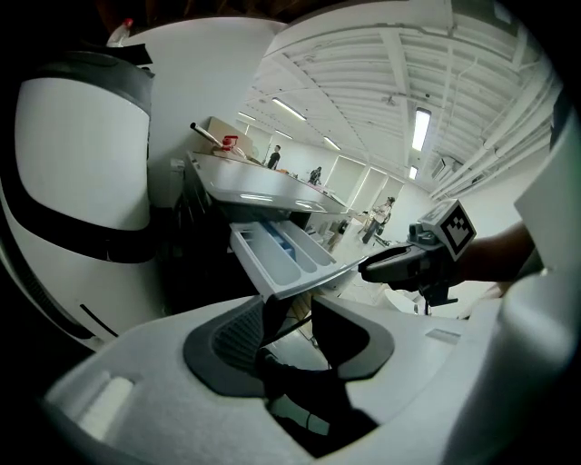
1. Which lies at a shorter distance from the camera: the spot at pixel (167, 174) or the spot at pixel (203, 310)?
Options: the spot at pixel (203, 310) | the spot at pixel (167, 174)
the spot at pixel (203, 310)
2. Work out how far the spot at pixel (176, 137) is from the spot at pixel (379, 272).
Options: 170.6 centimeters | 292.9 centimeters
170.6 centimeters
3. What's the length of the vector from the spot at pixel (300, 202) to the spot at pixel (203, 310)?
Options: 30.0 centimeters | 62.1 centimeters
30.0 centimeters
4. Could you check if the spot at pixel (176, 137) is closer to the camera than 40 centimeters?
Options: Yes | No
No
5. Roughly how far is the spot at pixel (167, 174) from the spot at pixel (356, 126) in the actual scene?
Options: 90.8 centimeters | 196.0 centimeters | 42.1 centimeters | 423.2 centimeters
423.2 centimeters
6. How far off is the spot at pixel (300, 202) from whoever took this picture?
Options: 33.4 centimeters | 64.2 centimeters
33.4 centimeters
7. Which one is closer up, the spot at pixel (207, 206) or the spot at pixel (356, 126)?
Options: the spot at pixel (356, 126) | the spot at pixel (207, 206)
the spot at pixel (207, 206)
